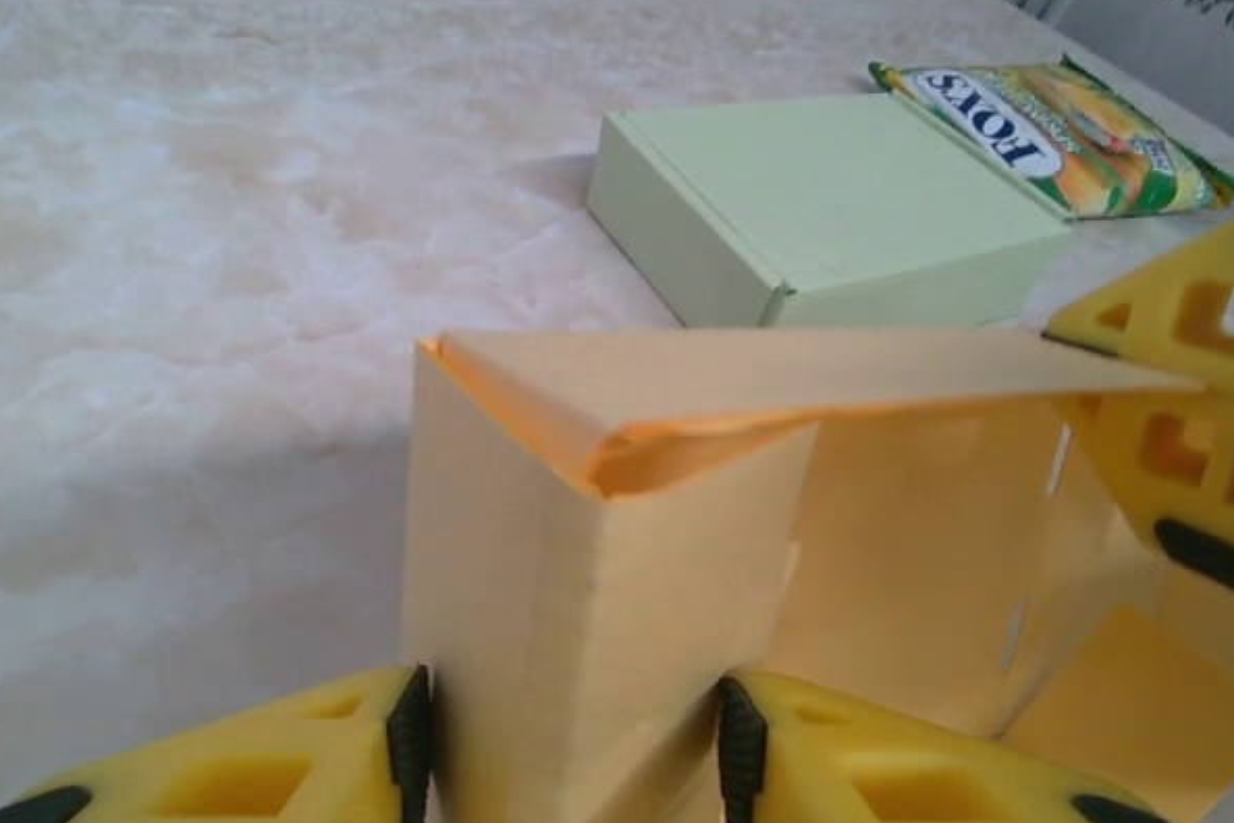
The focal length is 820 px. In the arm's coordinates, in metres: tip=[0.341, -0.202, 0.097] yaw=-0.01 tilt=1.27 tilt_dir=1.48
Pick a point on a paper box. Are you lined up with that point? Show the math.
Paper box: at (607, 570)
Going straight down, the gripper lands at: (578, 708)
Gap right in the picture ≈ -0.005 m, ignoring height (the point only appears right of the landing spot because of the viewpoint)
Gap up in the picture ≈ -0.004 m
Picture right, in the arm's axes = (cos(yaw), sin(yaw)) = (cos(-0.01), sin(-0.01)) = (1.000, -0.010)
Picture up, in the arm's axes = (-sin(yaw), cos(yaw)) = (0.010, 1.000)
Move = gap right × picture right + gap up × picture up = -0.005 × (1.000, -0.010) + (-0.004) × (0.010, 1.000) = (-0.005, -0.004) m
Goal = tip + move = (0.341, -0.202) + (-0.005, -0.004) = (0.336, -0.206) m
Distance to move = √((-0.005)² + (-0.004)²) = 0.006 m
Lined up (within 0.02 m)? 0.006 < 0.02, so yes
